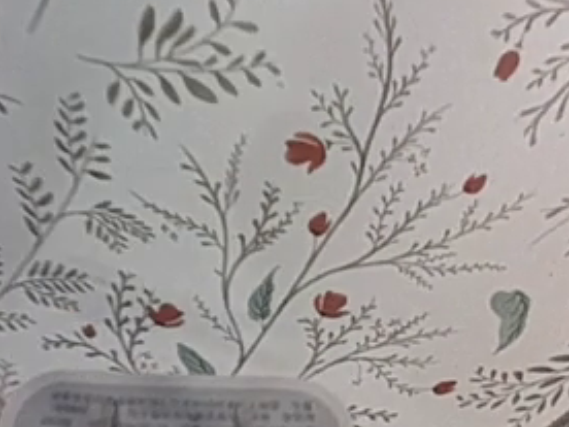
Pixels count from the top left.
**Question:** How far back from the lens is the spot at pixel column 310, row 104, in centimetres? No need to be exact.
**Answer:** 19 cm

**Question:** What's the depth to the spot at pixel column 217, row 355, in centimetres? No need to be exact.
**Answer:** 25 cm

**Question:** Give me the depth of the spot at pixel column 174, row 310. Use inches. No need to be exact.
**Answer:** 9 in

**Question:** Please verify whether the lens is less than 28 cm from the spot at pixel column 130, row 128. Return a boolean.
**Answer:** True

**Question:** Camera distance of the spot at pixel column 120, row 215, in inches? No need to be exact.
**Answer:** 9 in

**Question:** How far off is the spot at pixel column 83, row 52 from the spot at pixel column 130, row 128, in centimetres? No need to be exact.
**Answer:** 3 cm

